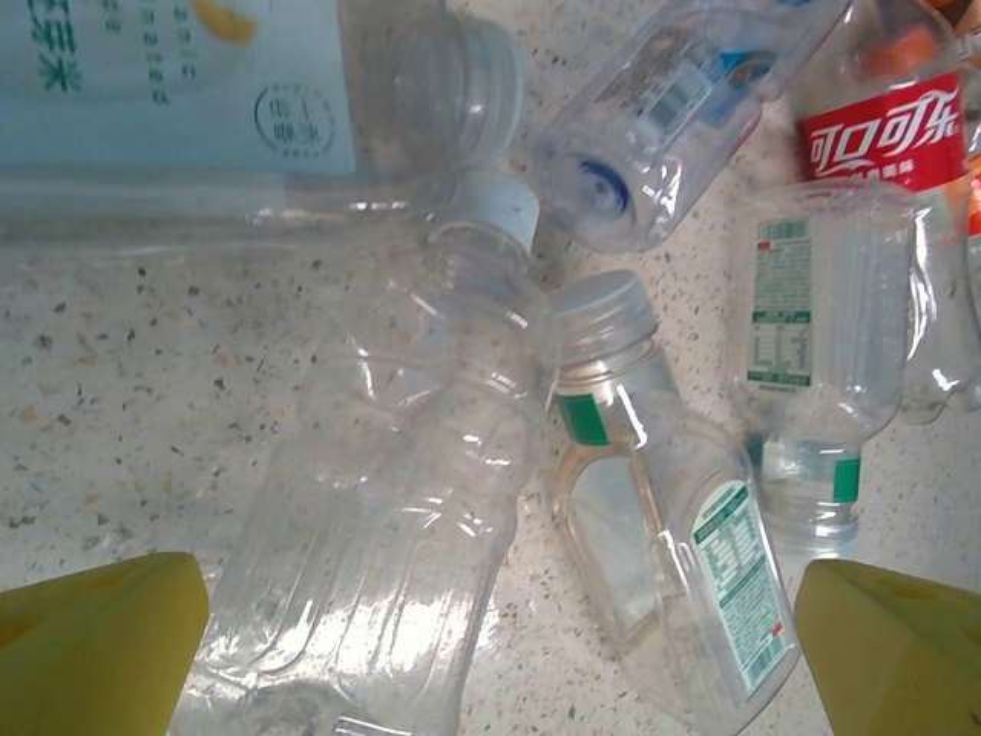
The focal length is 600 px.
Q: Which way is the green label at (782, 338) from the gripper, left or right?
A: right
Q: how far forward must the claw go to be level with the green label at (782, 338)
A: ~0.163 m
